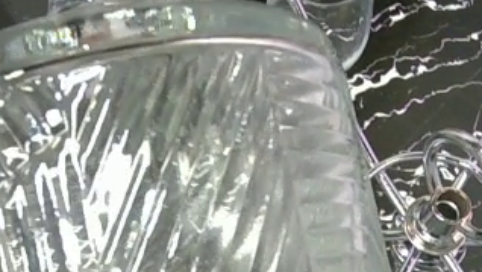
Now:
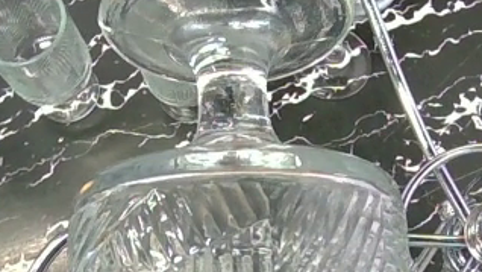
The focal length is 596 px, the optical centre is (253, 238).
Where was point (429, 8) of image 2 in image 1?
[394, 72]
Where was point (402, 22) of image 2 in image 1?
[370, 85]
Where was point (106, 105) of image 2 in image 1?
hidden
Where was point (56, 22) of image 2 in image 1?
hidden
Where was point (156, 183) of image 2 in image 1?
moved
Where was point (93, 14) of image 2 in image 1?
hidden
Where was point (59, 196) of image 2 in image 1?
hidden
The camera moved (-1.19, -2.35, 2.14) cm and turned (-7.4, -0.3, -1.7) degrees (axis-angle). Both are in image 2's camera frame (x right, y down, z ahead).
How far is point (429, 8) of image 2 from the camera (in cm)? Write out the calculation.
Match in image 1: (394, 72)
Lens distortion: small
Without the rotation = (394, 72) rotated by (7.4, 0.3, 1.7) degrees = (410, -10)
Shift in x = 410 - 429 = -19 px
Pixels from centre = 410 - 253 = 157 px
Depth = (focal length × move right - pixels from centre × move ahead) / shift = (596 × (-1.19) - 157 × 2.14) / (-19) = (-709.24 - 335.98) / (-19) = -1045.22 / (-19) = 55.0 cm
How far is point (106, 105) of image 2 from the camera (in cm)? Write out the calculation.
Match in image 1: hidden, so can't triangulate
Depth ≈ 52.2 cm
